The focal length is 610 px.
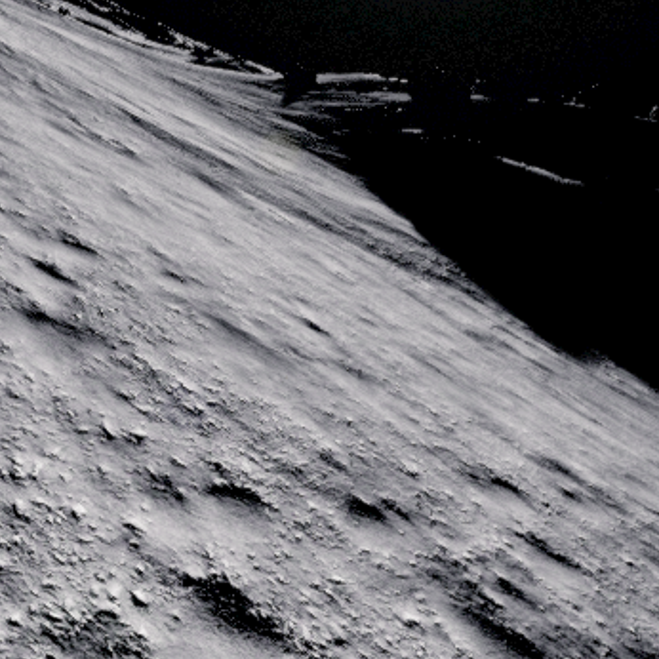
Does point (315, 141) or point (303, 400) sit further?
point (315, 141)

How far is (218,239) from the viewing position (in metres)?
10.9

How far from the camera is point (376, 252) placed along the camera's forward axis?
18962mm

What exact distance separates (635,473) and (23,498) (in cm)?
1030

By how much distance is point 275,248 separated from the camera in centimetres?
1259

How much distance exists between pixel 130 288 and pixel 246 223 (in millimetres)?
6701

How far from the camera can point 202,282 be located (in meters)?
8.44

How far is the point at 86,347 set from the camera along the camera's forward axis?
17.5 ft

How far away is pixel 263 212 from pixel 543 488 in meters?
9.90

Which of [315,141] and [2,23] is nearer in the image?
[2,23]

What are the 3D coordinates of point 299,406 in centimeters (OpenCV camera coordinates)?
(-36, 79, 668)

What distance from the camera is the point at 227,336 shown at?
7.27 m

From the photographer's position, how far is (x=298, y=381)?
23.7ft

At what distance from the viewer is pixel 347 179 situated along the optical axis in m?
30.5

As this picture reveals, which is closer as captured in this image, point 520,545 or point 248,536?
point 248,536

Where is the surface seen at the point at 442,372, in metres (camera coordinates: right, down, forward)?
(1.80, 0.64, 10.72)

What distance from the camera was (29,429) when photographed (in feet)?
13.3

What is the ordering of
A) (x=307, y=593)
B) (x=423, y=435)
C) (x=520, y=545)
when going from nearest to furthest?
(x=307, y=593) → (x=520, y=545) → (x=423, y=435)

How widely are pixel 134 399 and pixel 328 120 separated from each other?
134 ft

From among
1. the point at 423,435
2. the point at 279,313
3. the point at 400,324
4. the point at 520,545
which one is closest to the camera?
the point at 520,545

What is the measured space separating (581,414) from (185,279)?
8.75m

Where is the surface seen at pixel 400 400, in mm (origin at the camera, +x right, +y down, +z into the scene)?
(880, 893, 8483)

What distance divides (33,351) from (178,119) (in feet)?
74.9
